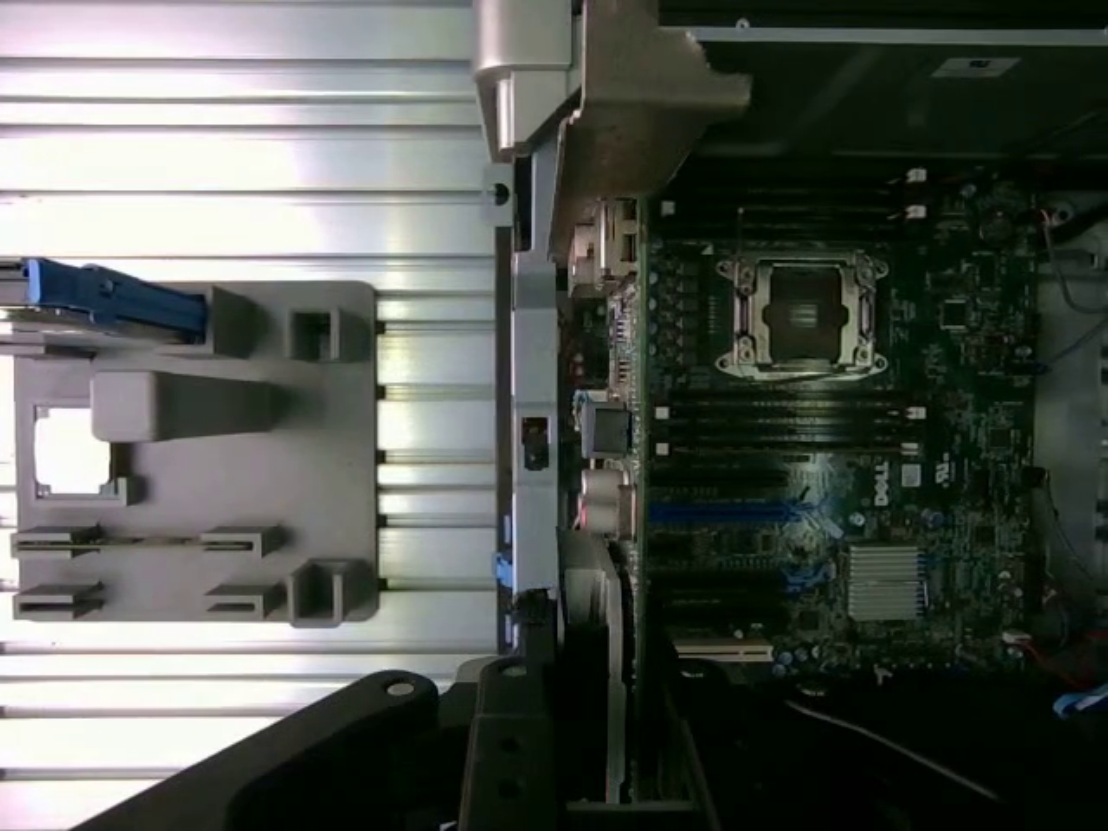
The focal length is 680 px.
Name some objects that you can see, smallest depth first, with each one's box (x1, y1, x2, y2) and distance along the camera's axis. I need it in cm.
1. blue plastic part: [495, 557, 514, 590], 28.4 cm
2. blue plastic part: [23, 260, 208, 343], 28.7 cm
3. silver heatsink: [847, 544, 923, 622], 39.9 cm
4. green computer motherboard: [611, 184, 1042, 677], 39.9 cm
5. blue plastic part: [647, 502, 817, 525], 40.0 cm
6. blue plastic part: [783, 563, 833, 596], 40.3 cm

